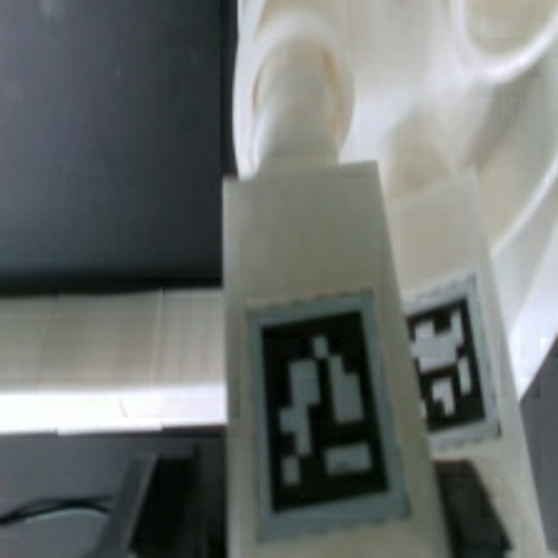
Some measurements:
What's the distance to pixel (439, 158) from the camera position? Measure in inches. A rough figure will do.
6in
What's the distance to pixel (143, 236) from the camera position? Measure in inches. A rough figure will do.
7in
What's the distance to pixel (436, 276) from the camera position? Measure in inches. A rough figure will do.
5in
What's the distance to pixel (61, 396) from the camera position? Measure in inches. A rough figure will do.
7in
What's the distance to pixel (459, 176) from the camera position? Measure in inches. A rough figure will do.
5in
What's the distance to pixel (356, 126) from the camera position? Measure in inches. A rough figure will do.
6in
